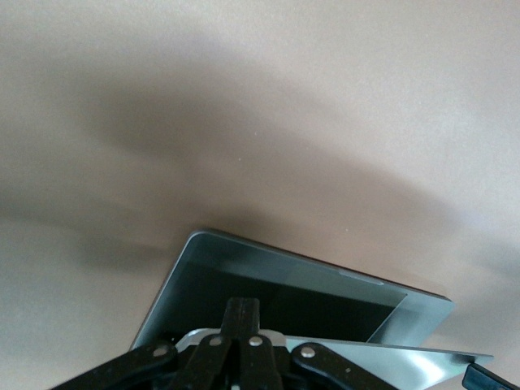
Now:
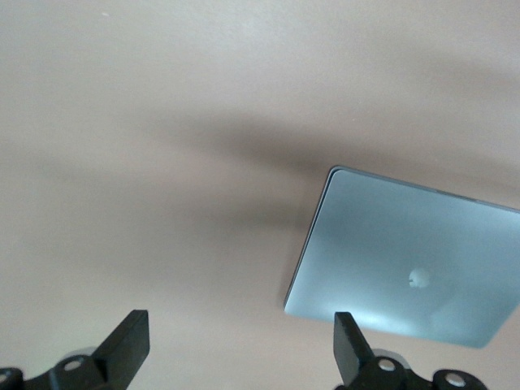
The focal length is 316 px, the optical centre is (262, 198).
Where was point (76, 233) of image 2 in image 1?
out of view
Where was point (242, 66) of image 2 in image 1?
[2, 8]
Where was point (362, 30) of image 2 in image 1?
[275, 12]
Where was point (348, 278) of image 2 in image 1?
hidden
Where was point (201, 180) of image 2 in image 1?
out of view
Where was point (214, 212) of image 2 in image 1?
out of view
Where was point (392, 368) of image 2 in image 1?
on the gripper
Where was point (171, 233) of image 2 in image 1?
out of view
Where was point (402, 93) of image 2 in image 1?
[319, 135]
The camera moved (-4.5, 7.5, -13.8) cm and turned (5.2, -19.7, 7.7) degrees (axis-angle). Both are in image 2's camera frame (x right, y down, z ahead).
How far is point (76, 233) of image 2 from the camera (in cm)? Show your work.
Match in image 1: out of view, so can't triangulate
Depth by eye ≈ 36.9 cm
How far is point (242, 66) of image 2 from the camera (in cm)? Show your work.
Match in image 1: (2, 8)
Lens distortion: small
Corrected for the turn = (2, 8) rotated by (-5.2, 19.7, -7.7) degrees = (139, 97)
Shift in x = 139 - 242 = -103 px
Pixels from centre = 139 - 262 = -123 px
Depth = (focal length × move right - pixels from centre × move ahead) / shift = (316 × (-4.5) - (-123) × (-13.8)) / (-103) = (-1422 - 1697.4) / (-103) = -3119.4 / (-103) = 30.3 cm
